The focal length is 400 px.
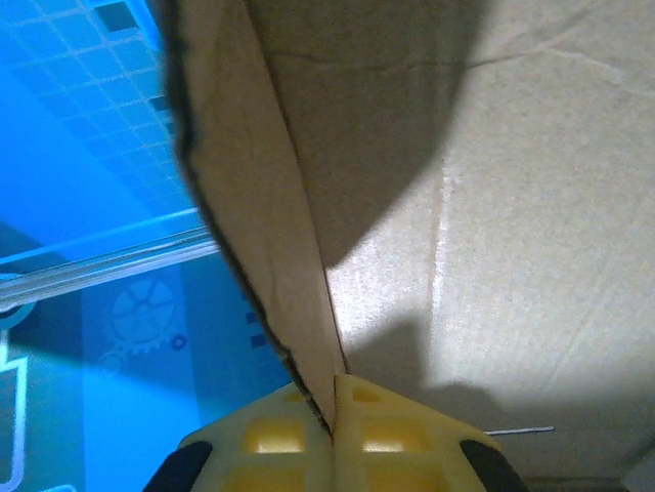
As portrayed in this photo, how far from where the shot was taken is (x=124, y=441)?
2.114ft

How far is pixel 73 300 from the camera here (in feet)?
2.433

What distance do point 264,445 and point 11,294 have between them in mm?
868

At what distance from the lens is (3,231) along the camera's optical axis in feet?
2.012

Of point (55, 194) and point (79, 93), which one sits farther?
point (55, 194)

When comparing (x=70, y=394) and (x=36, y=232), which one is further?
(x=70, y=394)

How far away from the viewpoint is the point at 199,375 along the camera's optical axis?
677 mm

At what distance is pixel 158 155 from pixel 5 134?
167mm

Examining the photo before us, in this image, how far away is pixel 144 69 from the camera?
43.2 centimetres

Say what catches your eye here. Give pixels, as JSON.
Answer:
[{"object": "paper box", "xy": [276, 205]}]

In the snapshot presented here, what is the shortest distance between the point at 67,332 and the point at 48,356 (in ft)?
0.157

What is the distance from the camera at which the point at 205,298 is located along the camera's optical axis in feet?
2.393

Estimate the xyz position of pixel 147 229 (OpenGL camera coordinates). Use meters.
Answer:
(-0.322, 0.037, -0.709)

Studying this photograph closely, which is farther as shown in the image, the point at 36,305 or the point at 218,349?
the point at 36,305

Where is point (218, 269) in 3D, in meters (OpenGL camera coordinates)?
(-0.207, -0.035, -0.750)

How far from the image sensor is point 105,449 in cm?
64.1

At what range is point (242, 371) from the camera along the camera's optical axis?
0.676m

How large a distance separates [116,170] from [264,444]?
586 mm
